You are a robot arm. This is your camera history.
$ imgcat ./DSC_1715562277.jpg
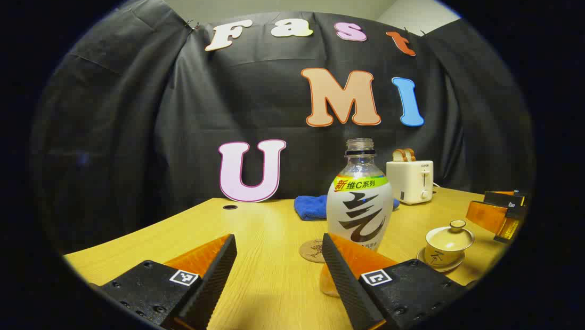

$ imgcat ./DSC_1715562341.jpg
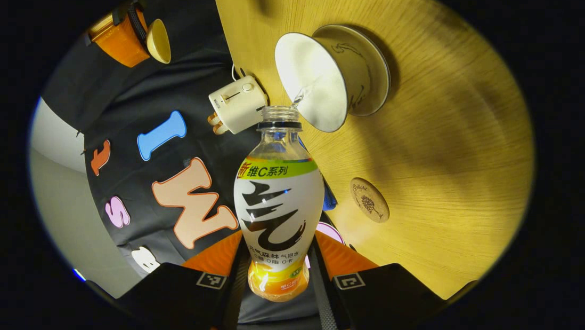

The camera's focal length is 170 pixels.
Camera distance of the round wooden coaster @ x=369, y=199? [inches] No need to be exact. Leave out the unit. 10
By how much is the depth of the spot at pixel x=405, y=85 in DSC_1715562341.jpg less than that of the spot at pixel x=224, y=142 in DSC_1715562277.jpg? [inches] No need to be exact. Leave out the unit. 23
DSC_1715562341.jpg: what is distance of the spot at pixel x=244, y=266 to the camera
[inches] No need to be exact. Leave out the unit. 4
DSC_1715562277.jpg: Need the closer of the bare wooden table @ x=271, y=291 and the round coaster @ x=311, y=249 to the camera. bare wooden table
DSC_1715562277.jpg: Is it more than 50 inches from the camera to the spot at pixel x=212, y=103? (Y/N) N
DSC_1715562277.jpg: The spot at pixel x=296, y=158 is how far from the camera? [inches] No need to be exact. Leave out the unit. 27
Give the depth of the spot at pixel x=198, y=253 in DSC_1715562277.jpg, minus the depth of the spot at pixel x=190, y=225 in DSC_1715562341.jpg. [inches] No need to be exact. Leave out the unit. -19
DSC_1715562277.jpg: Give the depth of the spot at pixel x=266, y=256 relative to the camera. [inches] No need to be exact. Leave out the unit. 10
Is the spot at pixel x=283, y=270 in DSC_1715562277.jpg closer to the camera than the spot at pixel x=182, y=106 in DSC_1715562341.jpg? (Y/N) Y
